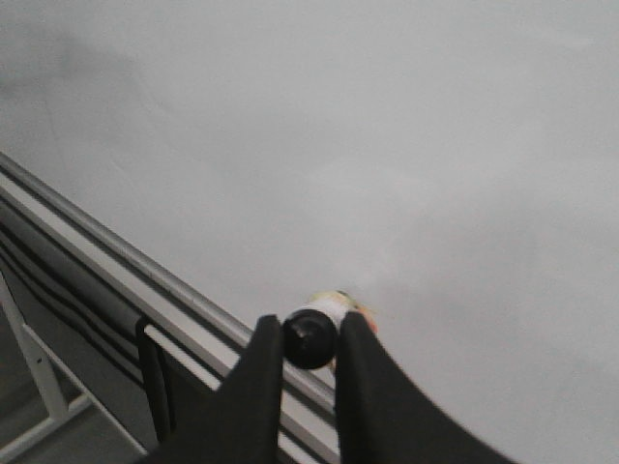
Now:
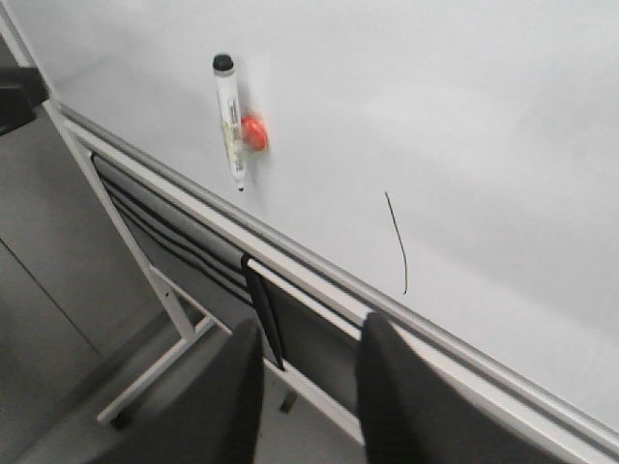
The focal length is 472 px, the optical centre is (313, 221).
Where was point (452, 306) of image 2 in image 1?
hidden
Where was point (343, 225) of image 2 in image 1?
[284, 284]
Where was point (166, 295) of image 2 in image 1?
[38, 362]
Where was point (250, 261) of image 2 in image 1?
[149, 327]
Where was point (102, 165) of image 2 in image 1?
out of view
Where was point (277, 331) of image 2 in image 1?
[170, 421]
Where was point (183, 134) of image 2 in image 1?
[81, 147]
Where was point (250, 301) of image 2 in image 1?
[140, 379]
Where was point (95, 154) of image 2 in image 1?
out of view
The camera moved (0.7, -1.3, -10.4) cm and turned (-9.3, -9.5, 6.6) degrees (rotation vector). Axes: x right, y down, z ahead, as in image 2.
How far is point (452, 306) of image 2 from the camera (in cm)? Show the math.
Same point in image 1: hidden, so can't triangulate
Estimated depth ~ 35.6 cm
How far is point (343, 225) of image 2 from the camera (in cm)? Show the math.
Same point in image 1: (284, 284)
Lens distortion: small
With the camera's turn undone = (284, 284) rotated by (9.3, 9.5, -6.6) degrees = (365, 205)
Disparity in x = 365 - 343 = 22 px
Pixels from centre = 365 - 313 = 52 px
Depth = (focal length * move right - pixels from centre * move ahead) / disparity = (472 * 0.7 - 52 * (-10.4)) / 22 = (330.4 - (-540.8)) / 22 = 871.2 / 22 = 39.6 cm
